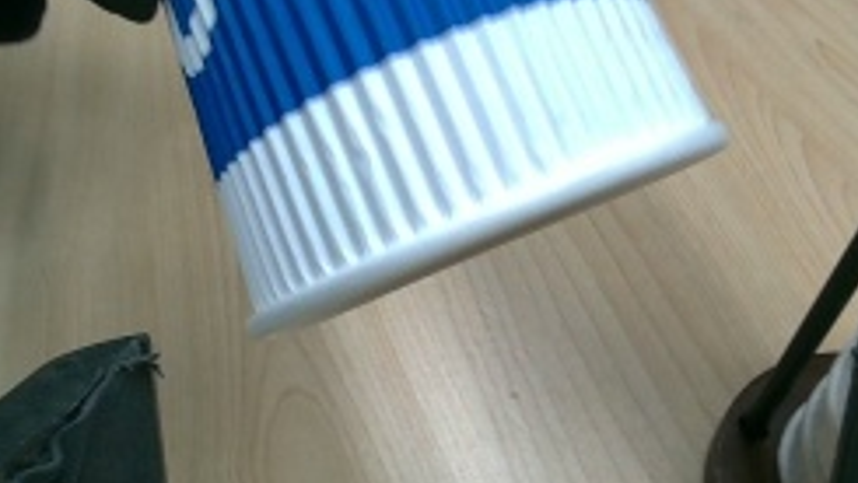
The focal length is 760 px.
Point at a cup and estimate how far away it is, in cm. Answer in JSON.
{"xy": [443, 92], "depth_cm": 8.6}
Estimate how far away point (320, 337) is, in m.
0.248
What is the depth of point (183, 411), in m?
0.228
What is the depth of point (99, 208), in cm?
28.7
